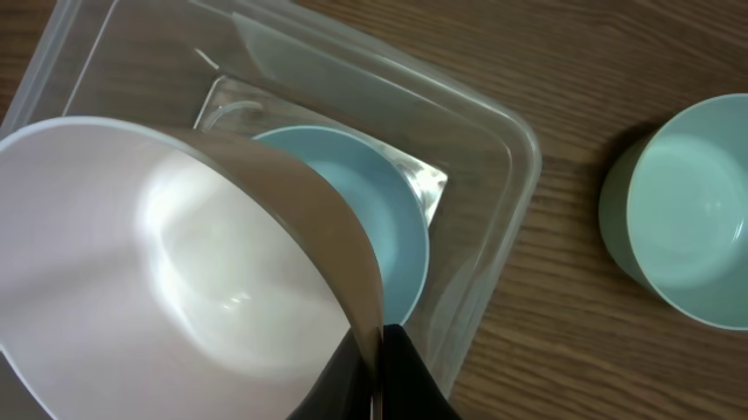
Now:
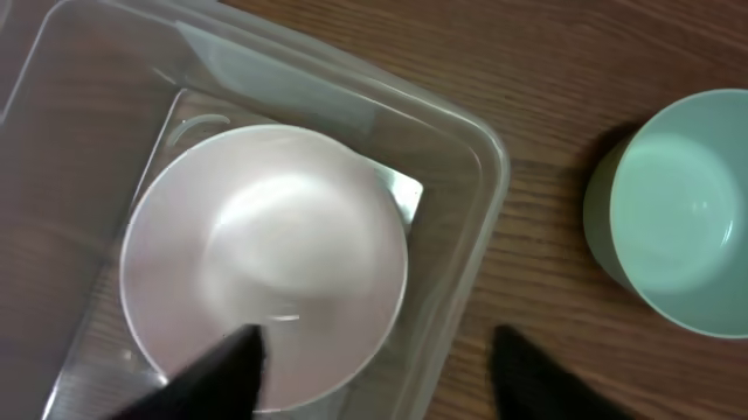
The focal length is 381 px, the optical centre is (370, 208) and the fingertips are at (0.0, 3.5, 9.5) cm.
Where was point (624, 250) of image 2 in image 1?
[637, 244]
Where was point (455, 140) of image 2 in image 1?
[489, 134]
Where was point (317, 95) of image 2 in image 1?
[358, 86]
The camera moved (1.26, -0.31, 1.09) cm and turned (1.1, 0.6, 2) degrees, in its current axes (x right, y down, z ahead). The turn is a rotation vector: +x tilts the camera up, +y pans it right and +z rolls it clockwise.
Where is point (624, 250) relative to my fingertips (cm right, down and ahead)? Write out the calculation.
Match in image 1: (637, 244)
Lens distortion: small
Corrected for the turn = (637, 244) rotated by (-1.1, -0.6, -2) degrees = (633, 242)
Disparity in x = 633 - 624 = 9 px, too small to triangulate
Depth by eye ≈ 22.5 cm
Right of the camera ≈ 15.2 cm
Down from the camera ≈ 2.5 cm
From the fingertips = (right, down, depth) - fingertips = (15.2, 2.5, 22.5) - (0.0, 3.5, 9.5) = (15.2, -1.0, 13.0) cm
Between the fingers? no
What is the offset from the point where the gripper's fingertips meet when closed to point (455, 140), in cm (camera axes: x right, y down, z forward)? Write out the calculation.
Match in image 1: (489, 134)
Lens distortion: small
Corrected for the turn = (489, 134) rotated by (-1.1, -0.6, -2) degrees = (482, 138)
Disparity in x = 482 - 455 = 27 px
Pixels from centre = 482 - 370 = 112 px
Depth = (focal length · move right - pixels from centre · move ahead) / disparity = (381 · 1.26 - 112 · 1.09) / 27 = (480.06 - 122.08) / 27 = 357.98 / 27 = 13.3 cm
Right of the camera = (x - centre x) · depth / focal length = (455 - 370) · 13.3 / 381 = 3.0 cm
Down from the camera = (y - centre y) · depth / focal length = (140 - 208) · 13.3 / 381 = -2.4 cm
From the fingertips = (right, down, depth) - fingertips = (3.0, -2.4, 13.3) - (0.0, 3.5, 9.5) = (3.0, -5.9, 3.8) cm
Between the fingers? no
